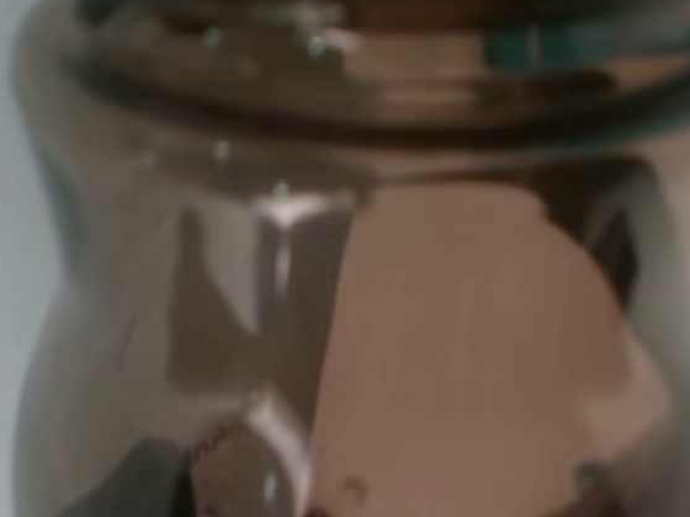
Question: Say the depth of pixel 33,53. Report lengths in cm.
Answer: It's about 32.4 centimeters away.

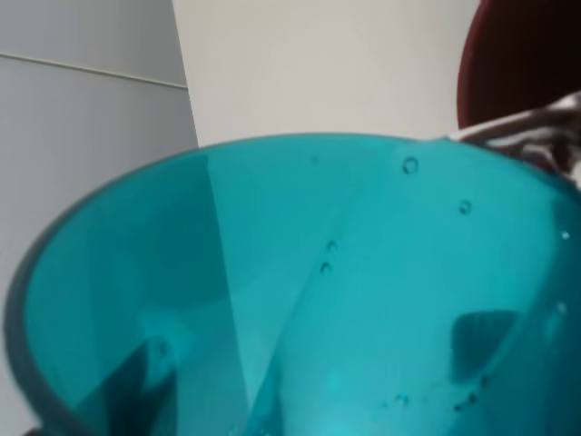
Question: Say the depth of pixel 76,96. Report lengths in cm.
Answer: It's about 54.1 centimeters away.

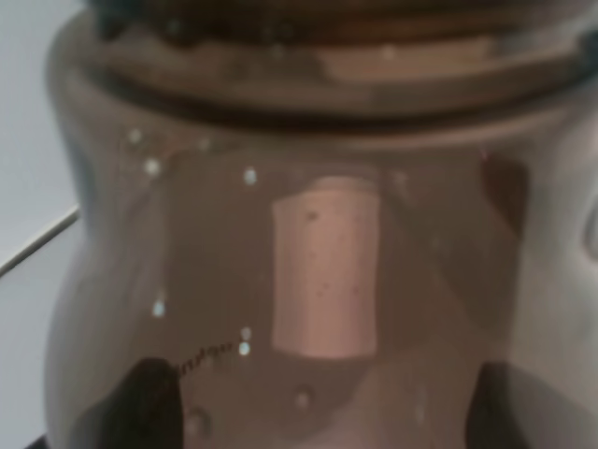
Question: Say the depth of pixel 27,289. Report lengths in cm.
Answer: It's about 31.6 centimeters away.

